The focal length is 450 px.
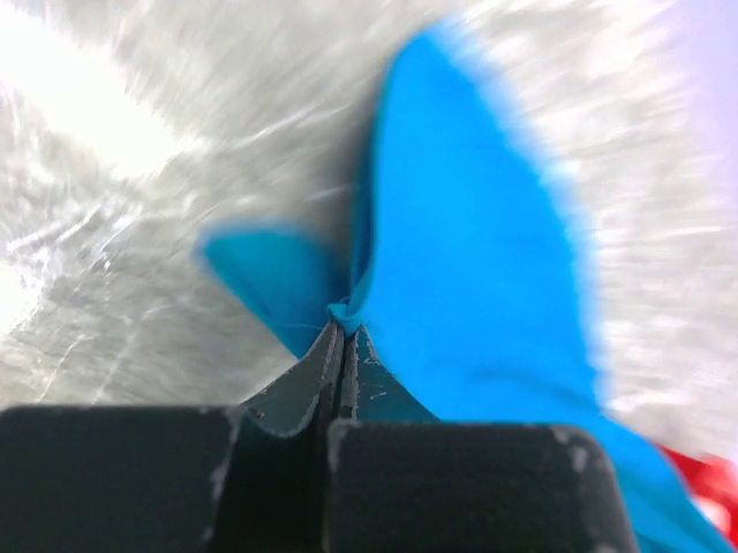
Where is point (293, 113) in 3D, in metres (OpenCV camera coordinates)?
(-0.042, -0.094, 0.254)

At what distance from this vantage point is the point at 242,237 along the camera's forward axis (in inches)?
9.96

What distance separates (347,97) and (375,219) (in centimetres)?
7.4

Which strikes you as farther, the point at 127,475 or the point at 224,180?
the point at 224,180

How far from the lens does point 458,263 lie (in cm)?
31.3

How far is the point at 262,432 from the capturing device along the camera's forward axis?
41mm

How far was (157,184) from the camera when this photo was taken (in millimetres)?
227

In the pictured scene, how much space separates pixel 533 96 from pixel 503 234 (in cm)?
11.0

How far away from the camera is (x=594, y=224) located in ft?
1.33

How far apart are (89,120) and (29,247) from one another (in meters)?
0.07

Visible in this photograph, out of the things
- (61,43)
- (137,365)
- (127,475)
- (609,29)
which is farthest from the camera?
(609,29)

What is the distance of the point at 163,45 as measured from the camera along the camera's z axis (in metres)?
0.22

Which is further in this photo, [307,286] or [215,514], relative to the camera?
[307,286]

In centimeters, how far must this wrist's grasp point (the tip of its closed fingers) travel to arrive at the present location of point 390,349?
14.6

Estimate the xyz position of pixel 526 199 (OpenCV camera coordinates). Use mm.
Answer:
(119, -60, 338)

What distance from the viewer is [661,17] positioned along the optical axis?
397 mm

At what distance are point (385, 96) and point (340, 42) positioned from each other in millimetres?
40

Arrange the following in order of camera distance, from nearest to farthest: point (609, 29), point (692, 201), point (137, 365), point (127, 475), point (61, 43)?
1. point (127, 475)
2. point (61, 43)
3. point (137, 365)
4. point (609, 29)
5. point (692, 201)

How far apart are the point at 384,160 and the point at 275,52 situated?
8.5 centimetres

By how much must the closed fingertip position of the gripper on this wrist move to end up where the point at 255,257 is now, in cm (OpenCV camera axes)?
(-5.8, -3.0, 10.8)

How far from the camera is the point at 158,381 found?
0.25m

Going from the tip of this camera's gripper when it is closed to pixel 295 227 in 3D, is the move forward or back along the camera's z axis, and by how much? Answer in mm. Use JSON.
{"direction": "forward", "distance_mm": 118}

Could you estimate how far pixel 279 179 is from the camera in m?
0.26

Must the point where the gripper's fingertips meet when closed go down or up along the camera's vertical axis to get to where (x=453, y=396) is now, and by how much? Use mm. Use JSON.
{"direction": "down", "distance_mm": 67}

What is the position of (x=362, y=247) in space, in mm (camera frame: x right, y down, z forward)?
(-3, -19, 272)

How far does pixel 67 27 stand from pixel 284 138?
108 millimetres
